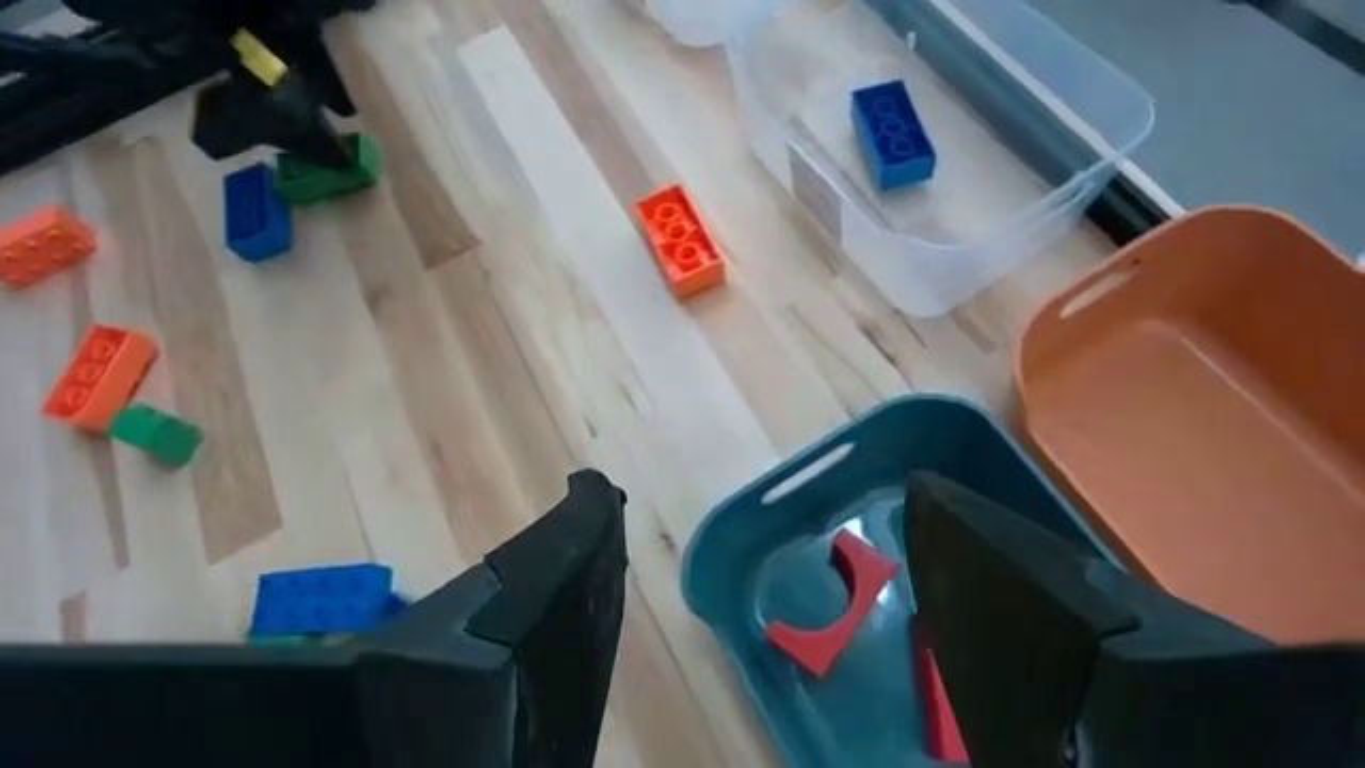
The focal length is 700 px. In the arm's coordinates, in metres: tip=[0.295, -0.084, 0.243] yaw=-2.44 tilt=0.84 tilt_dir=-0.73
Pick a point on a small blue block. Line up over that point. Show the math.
Small blue block: at (898, 152)
Spot straight below the gripper: (796, 658)
Error right in the image ≈ 0.077 m
Error up in the image ≈ 0.272 m
Image right, in the arm's axes = (cos(yaw), sin(yaw)) = (cos(-2.44), sin(-2.44)) = (-0.764, -0.645)
Image up, in the arm's axes = (-sin(yaw), cos(yaw)) = (0.645, -0.764)
Move = error right × image right + error up × image up = 0.077 × (-0.764, -0.645) + 0.272 × (0.645, -0.764) = (0.117, -0.257) m
Goal = tip + move = (0.295, -0.084) + (0.117, -0.257) = (0.412, -0.341) m
Length of the move = √(0.117² + (-0.257)²) = 0.282 m
Lined up to begin with (within 0.02 m)? 0.282 ≥ 0.02, so no
